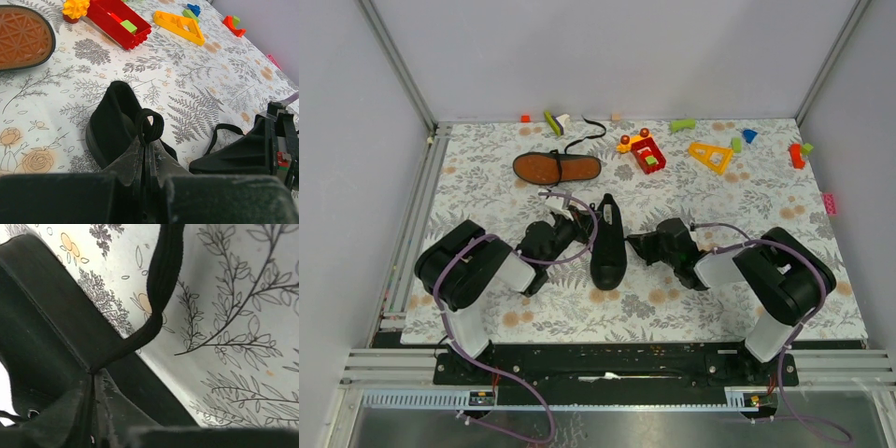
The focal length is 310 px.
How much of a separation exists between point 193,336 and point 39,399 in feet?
0.32

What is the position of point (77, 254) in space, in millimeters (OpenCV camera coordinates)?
(-37, -41, 154)

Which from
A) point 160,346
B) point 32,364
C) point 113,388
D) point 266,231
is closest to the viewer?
point 266,231

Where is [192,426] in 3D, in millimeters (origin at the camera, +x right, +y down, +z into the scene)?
(20, 44, 158)

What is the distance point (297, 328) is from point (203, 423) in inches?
3.40

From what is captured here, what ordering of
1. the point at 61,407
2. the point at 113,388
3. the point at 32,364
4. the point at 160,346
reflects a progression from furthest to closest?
the point at 32,364 → the point at 160,346 → the point at 113,388 → the point at 61,407

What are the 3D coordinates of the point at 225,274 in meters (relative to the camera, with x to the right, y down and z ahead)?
(0.020, -0.016, 0.087)

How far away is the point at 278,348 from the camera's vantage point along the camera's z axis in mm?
88

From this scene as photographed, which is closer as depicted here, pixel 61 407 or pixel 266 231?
pixel 266 231

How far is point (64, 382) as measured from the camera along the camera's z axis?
0.537ft

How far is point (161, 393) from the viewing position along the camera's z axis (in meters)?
0.16

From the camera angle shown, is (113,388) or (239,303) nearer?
(239,303)

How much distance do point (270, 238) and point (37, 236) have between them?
15.4cm

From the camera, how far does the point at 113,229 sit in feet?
0.38

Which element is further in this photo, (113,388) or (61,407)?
(113,388)

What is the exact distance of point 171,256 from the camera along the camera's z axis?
9.5cm

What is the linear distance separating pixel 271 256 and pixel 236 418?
0.07m

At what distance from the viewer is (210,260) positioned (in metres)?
0.09

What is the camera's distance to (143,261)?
0.11m

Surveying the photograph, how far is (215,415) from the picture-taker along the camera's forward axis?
0.14 m

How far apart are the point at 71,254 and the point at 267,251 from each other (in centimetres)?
11.1

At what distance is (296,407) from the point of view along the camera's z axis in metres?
0.10
